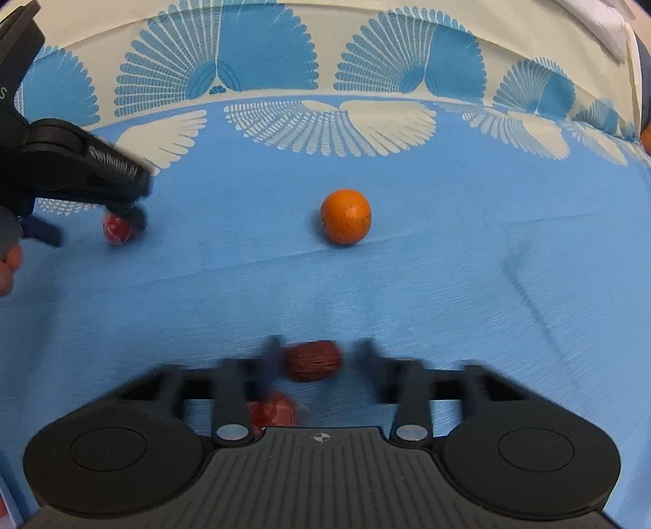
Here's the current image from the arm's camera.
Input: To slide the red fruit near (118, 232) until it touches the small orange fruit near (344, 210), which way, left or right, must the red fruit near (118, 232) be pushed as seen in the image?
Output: right
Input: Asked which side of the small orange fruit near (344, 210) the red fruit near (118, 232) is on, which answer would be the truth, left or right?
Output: left
